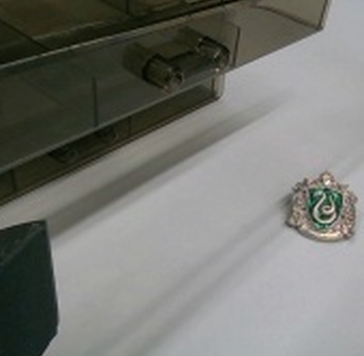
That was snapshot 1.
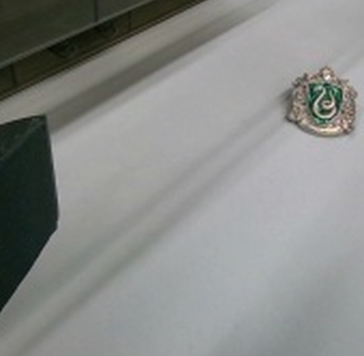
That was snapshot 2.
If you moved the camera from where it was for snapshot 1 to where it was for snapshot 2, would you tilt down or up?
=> down
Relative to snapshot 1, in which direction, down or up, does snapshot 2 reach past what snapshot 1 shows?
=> down
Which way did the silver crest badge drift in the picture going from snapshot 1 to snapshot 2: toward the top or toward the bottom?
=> toward the top
